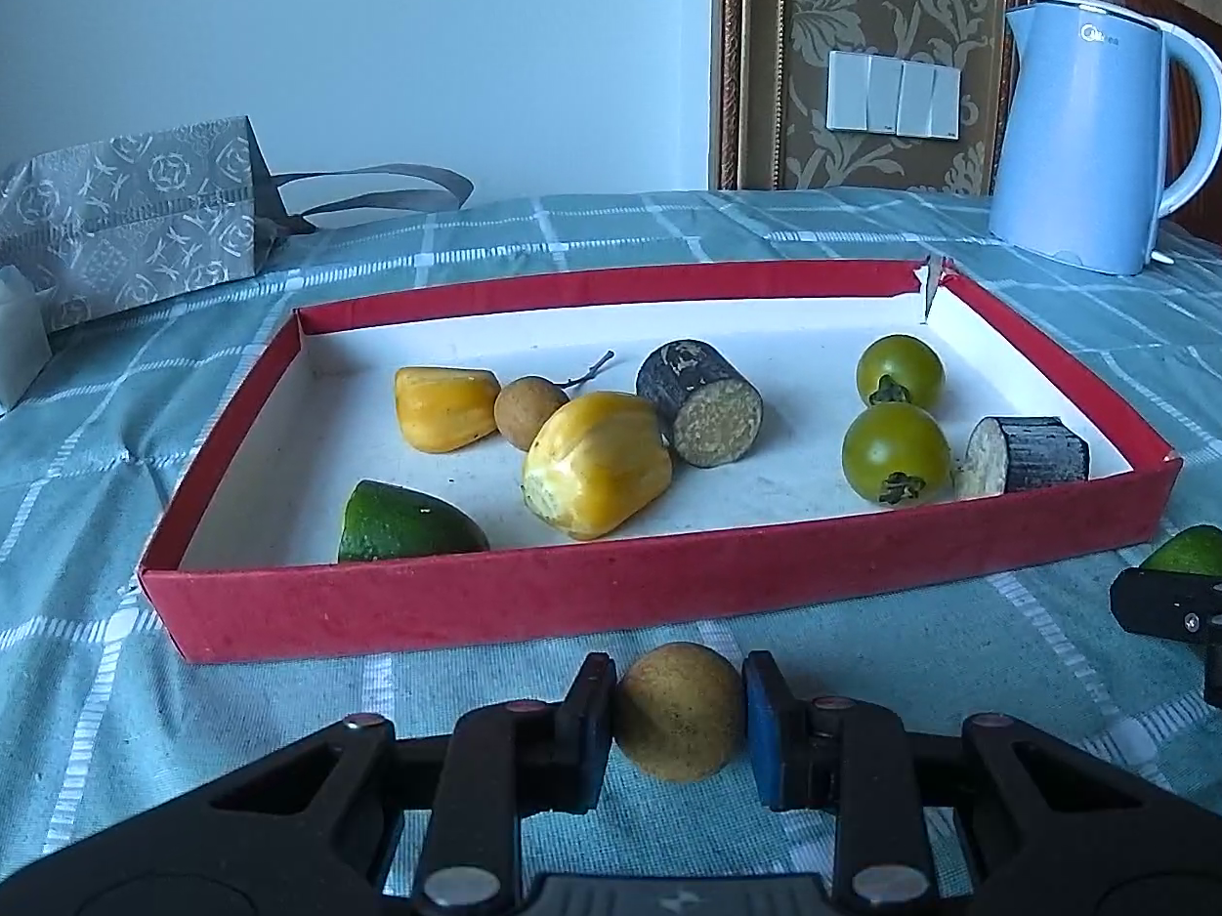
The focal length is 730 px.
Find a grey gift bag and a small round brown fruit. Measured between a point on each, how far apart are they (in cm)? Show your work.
Grey gift bag: pixel (124, 222), depth ~ 37.0 cm
Small round brown fruit: pixel (677, 725), depth ~ 13.2 cm
Gap in the image plane ~ 44.8 cm
Depth gap = 37.0 - 13.2 = 23.8 cm
Straight-line distance = sqrt(gap in the image plane**2 + depth gap**2) = sqrt(44.8**2 + 23.8**2) = 50.7 cm
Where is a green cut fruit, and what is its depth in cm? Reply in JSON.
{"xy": [390, 521], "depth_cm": 17.4}
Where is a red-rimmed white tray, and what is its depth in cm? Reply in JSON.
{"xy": [303, 456], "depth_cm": 25.0}
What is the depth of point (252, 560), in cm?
20.0
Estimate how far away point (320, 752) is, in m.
0.084
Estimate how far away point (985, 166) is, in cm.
77.6
